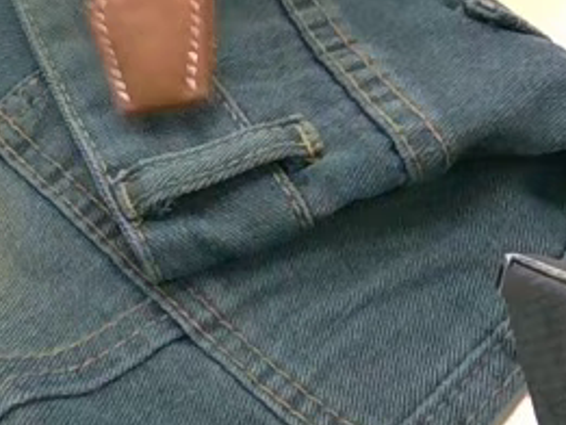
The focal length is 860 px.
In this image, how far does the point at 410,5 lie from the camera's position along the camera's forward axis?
247 millimetres

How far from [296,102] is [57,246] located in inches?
2.84

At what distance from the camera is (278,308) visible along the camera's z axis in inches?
7.76

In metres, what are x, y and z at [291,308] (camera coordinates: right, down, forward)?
(0.002, 0.022, 0.197)

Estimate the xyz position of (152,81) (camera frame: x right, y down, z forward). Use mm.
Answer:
(-34, -34, 220)

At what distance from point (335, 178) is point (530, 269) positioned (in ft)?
0.37

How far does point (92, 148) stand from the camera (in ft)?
0.71

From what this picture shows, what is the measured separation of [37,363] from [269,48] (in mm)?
106

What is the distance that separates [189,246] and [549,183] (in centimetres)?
9.0

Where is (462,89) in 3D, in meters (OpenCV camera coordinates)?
(0.045, -0.031, 0.227)

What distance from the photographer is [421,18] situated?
9.60 inches

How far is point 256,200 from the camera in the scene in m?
0.21

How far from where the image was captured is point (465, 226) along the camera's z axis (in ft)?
0.69

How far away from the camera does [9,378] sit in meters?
0.19

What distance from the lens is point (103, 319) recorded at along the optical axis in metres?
0.20

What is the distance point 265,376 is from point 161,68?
0.08 meters

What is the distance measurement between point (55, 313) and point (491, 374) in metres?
0.10

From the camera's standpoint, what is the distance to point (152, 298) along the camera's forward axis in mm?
201
